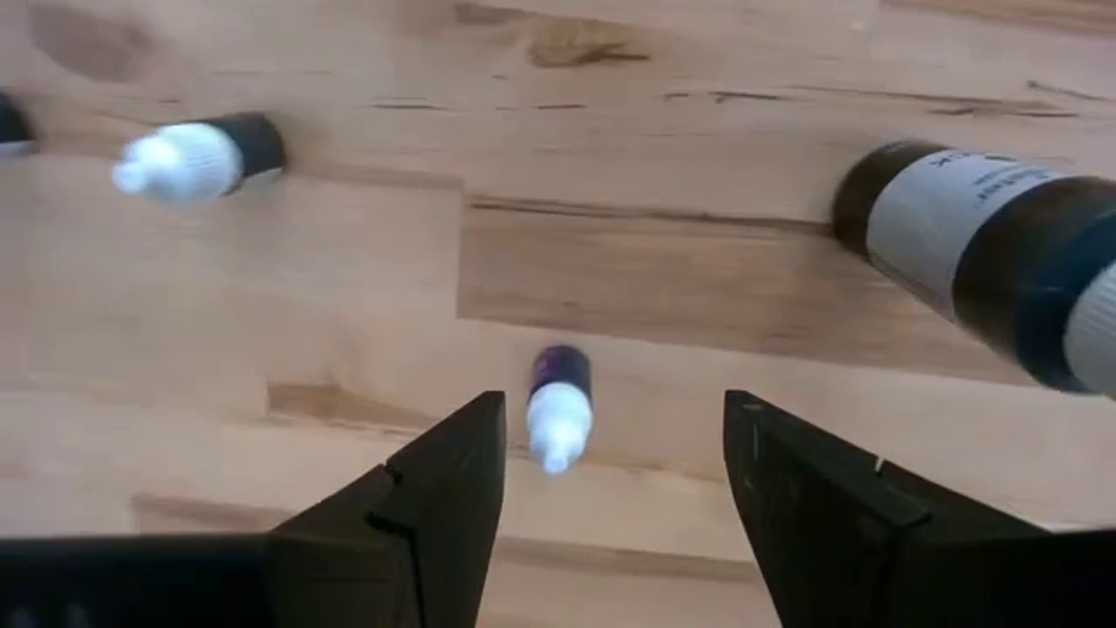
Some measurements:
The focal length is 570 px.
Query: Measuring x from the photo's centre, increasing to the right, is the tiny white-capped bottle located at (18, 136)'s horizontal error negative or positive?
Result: Negative
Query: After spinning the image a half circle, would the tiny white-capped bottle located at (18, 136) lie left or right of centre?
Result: Right
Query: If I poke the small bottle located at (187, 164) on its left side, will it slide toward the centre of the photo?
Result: Yes
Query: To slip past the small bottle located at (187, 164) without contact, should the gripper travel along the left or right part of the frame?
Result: Right
